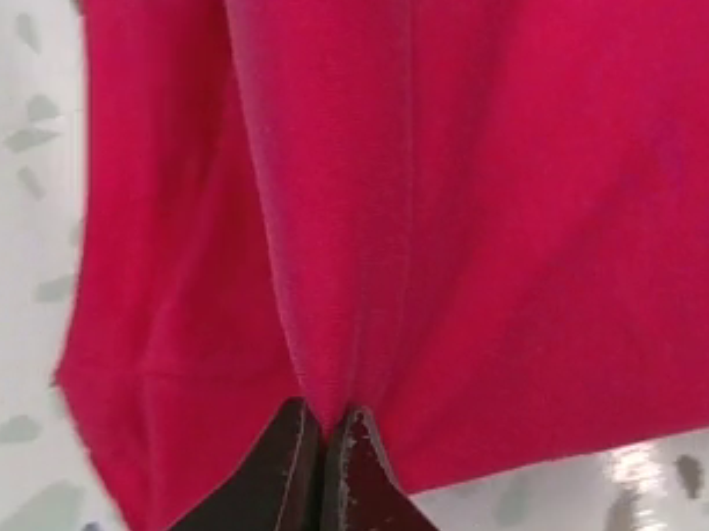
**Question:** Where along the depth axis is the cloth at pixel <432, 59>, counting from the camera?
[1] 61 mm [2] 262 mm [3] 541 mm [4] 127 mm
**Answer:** [2] 262 mm

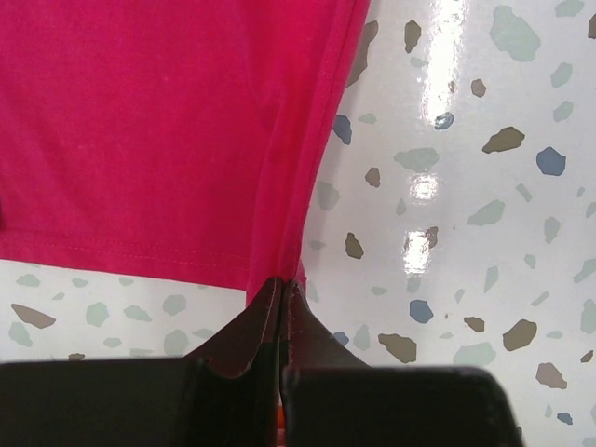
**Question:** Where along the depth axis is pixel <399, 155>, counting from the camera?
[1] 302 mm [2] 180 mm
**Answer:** [2] 180 mm

